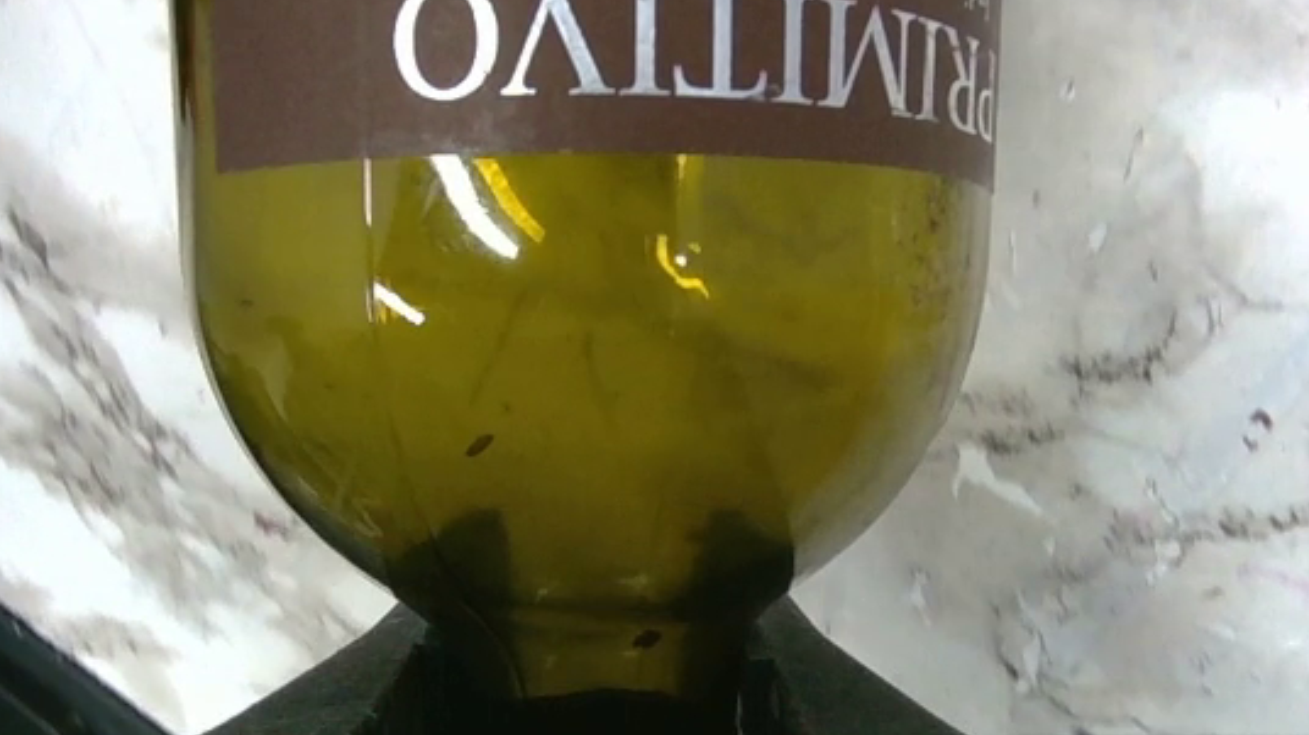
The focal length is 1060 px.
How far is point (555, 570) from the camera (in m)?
0.09
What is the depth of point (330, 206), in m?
0.09
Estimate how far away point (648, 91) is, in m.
0.08
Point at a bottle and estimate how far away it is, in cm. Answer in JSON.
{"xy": [589, 74], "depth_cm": 8.2}
